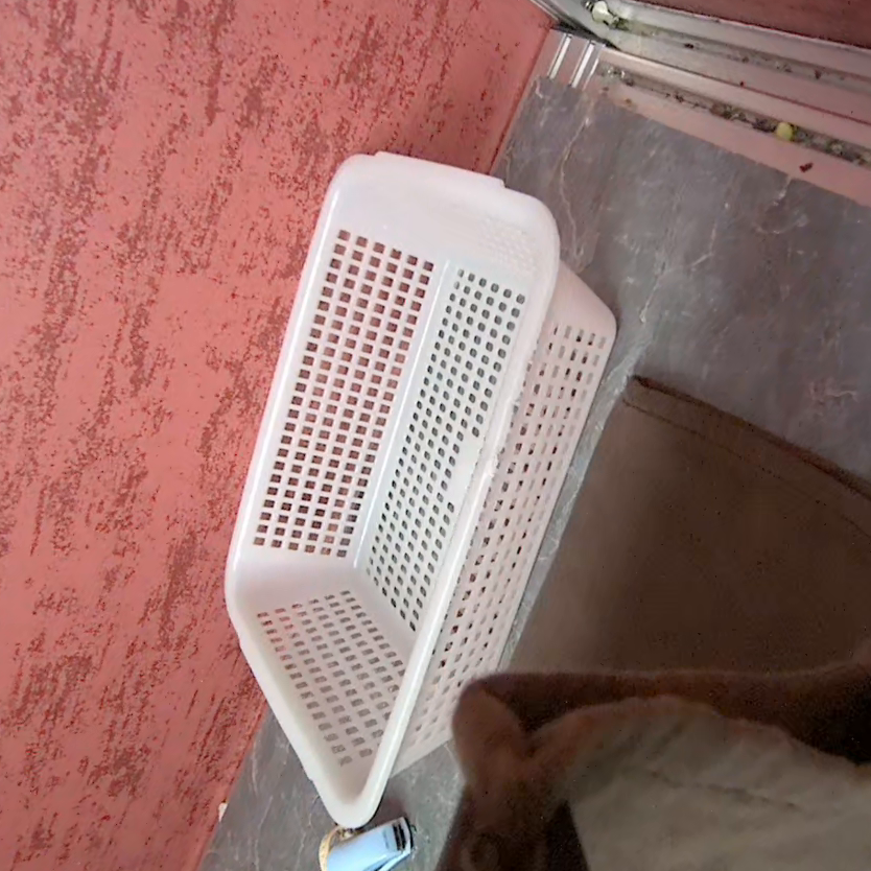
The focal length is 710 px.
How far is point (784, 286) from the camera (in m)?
0.355
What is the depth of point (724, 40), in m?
0.464
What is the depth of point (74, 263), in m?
0.458
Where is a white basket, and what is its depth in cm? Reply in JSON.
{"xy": [409, 463], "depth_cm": 57.3}
